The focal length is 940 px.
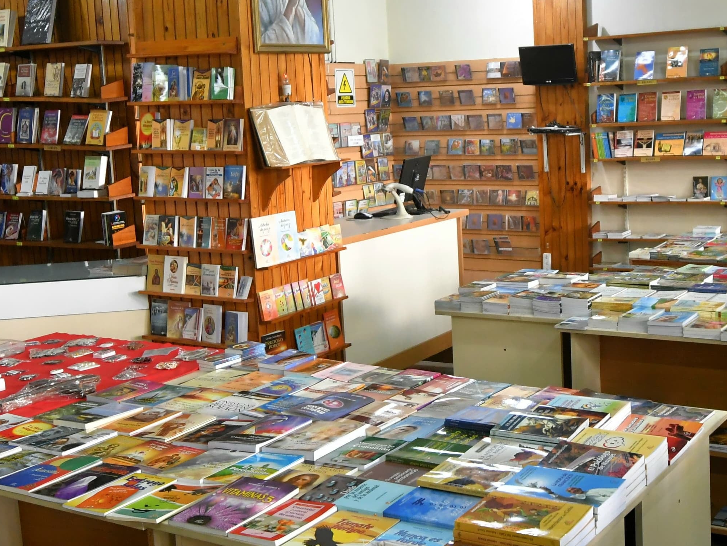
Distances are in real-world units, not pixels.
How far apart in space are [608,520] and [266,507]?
0.88 meters

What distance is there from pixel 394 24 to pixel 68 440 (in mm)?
8468

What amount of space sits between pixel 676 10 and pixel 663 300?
537 cm

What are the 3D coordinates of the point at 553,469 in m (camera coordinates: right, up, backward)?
(0.52, -0.53, -2.54)

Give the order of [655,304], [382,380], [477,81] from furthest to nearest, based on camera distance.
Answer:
[477,81] > [655,304] > [382,380]

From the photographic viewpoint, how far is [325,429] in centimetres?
306

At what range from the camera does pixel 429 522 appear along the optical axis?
2.36 meters

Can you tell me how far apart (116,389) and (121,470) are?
893mm

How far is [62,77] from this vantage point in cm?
833

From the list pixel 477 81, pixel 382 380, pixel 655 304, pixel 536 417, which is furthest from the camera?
pixel 477 81

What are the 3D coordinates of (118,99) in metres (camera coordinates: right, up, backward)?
(-1.98, 1.43, -8.03)

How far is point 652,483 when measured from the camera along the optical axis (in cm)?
256

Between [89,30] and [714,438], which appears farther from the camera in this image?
[89,30]

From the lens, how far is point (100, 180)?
8353 mm

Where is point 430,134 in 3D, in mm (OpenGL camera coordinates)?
(777, 1604, -10813)

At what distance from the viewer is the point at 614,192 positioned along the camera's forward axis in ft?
31.3

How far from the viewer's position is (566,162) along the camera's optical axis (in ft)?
31.8

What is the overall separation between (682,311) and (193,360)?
216cm

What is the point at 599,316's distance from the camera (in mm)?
4264

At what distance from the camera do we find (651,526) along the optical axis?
2.61 meters

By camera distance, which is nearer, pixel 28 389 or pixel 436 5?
pixel 28 389

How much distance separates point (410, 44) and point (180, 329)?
5736mm

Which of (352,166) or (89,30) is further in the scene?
(352,166)
